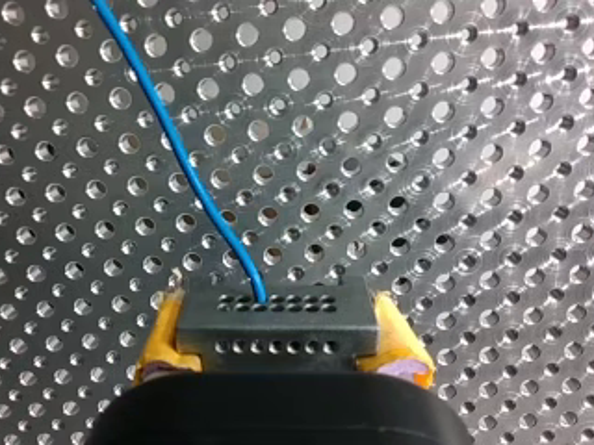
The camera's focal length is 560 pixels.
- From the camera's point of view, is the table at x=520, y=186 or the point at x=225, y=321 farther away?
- the table at x=520, y=186
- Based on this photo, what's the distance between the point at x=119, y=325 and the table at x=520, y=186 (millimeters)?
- about 206 mm
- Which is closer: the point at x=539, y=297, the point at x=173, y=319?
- the point at x=173, y=319
